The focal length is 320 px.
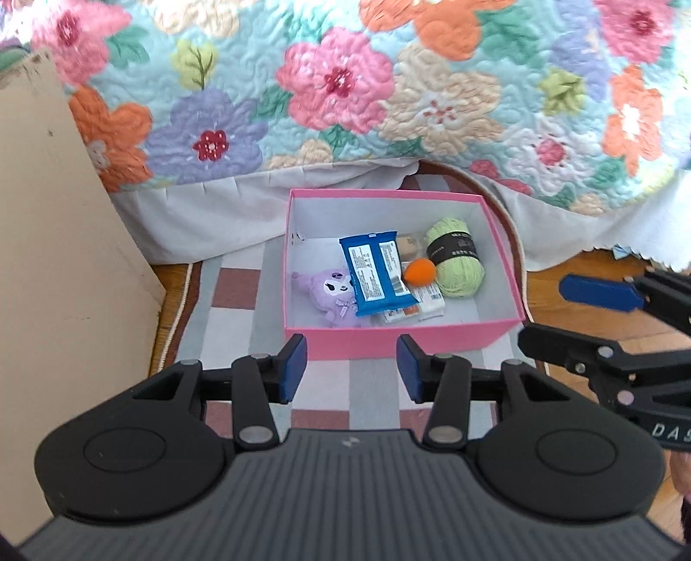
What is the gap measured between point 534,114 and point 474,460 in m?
0.406

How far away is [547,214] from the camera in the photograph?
1.434 feet

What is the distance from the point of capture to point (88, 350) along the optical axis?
9.54 inches

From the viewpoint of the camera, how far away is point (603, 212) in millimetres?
392

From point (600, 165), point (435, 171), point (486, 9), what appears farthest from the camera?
point (435, 171)

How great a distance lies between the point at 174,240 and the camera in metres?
0.436

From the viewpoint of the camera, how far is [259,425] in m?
0.063

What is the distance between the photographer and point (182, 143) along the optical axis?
0.347 metres

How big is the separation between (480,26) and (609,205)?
1.112ft

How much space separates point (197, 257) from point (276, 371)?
43.0cm

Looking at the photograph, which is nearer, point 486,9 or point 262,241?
point 486,9

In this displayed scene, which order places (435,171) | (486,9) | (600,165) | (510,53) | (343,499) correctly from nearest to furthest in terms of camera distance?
(343,499)
(486,9)
(510,53)
(600,165)
(435,171)

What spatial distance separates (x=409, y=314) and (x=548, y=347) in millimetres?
301

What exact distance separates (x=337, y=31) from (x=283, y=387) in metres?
0.391

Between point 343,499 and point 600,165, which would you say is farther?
point 600,165

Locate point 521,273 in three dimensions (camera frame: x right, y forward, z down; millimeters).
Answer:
(299, 499, 13)

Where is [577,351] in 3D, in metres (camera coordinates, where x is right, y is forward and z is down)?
(0.099, 0.110, 0.037)

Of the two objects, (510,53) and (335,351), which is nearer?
(510,53)

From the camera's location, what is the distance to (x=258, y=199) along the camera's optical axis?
1.523 feet

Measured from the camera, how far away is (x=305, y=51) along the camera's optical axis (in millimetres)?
345

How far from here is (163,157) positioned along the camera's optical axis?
0.346 m

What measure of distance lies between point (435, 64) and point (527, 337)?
0.986 feet

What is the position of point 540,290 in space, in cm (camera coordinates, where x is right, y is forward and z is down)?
(35.6, 52.0, 4.5)
